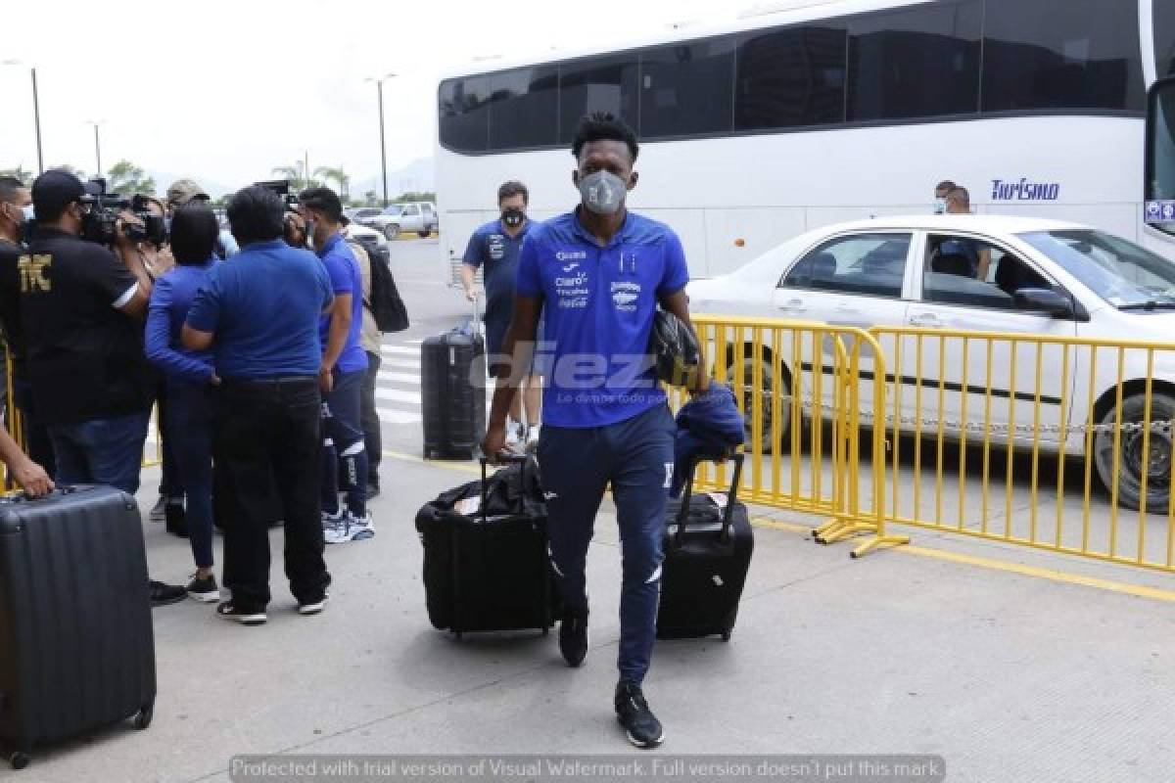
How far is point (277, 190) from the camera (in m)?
7.145
